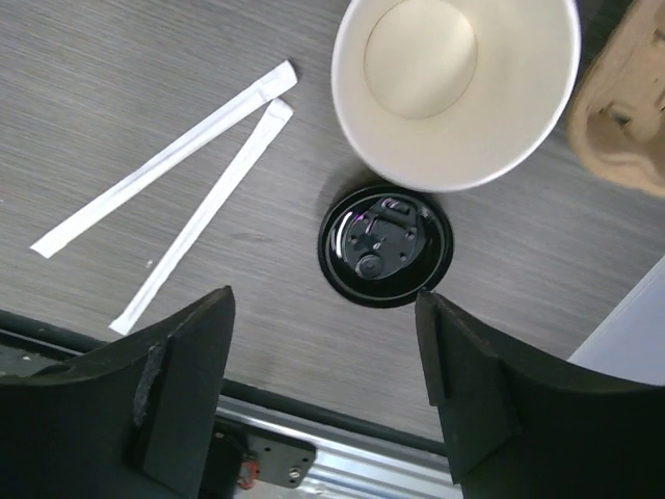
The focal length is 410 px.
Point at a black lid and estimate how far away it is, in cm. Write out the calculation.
Position in the image: (387, 236)
Edge pixels: (318, 245), (452, 245)
Size in pixels = 452 - 318 = 134 px
Physical size ≈ 8.9 cm
Depth = focal length · physical size / size in pixels = 410 · 8.9 / 134 = 27.2 cm
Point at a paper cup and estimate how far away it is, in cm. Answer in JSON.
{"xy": [451, 88], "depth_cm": 23.2}
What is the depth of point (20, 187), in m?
0.287
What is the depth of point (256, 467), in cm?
42.8
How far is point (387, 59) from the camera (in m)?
0.230
